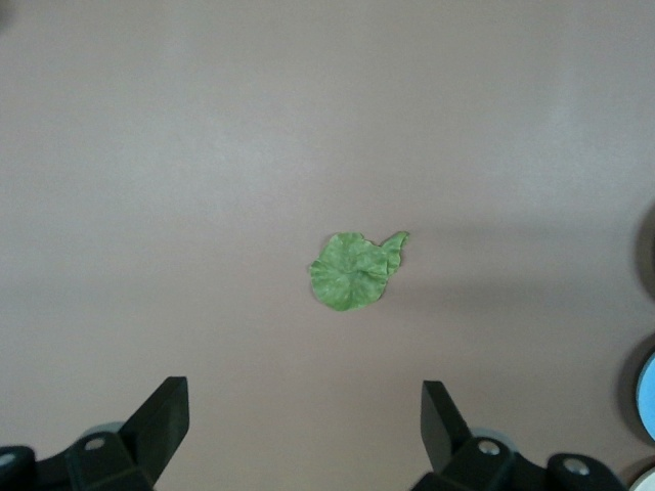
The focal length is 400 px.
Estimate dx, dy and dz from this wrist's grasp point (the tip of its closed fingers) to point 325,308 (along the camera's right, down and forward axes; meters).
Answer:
(0.003, 0.022, 0.408)

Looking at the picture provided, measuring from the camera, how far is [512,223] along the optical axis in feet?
1.78

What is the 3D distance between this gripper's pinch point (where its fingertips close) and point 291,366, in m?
0.44

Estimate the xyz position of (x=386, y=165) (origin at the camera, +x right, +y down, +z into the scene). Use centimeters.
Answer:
(7.6, -11.6, 54.1)

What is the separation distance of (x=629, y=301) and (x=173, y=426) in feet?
2.06

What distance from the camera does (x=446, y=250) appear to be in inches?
21.78

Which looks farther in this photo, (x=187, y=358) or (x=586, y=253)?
(x=187, y=358)

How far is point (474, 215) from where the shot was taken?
545 millimetres

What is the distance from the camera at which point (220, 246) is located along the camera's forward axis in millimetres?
567

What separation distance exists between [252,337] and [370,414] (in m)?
0.21

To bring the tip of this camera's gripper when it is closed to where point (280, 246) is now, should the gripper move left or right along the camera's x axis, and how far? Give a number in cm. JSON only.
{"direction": "left", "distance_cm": 6.0}

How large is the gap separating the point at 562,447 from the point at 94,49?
878mm

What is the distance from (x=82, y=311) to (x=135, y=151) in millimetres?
253

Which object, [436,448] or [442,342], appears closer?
[436,448]

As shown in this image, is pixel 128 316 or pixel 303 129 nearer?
pixel 303 129

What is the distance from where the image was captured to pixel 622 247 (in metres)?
0.54

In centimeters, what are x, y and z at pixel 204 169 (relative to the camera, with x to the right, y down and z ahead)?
(-17.7, -11.3, 55.3)

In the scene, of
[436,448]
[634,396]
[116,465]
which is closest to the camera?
[116,465]

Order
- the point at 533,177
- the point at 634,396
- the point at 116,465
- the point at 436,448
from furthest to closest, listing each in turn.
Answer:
1. the point at 634,396
2. the point at 533,177
3. the point at 436,448
4. the point at 116,465

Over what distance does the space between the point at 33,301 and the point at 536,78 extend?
2.572ft

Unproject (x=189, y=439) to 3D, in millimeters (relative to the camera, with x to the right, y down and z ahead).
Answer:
(-219, 294, 611)

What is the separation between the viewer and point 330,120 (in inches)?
21.11

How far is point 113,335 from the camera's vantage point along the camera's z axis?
0.59 m

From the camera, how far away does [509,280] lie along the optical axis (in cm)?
55.5

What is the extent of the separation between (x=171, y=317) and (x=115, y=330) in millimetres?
91

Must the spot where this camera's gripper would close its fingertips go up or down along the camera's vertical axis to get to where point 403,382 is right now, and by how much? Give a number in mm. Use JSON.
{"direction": "down", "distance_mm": 132}

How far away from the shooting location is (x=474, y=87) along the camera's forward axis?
52.2 cm
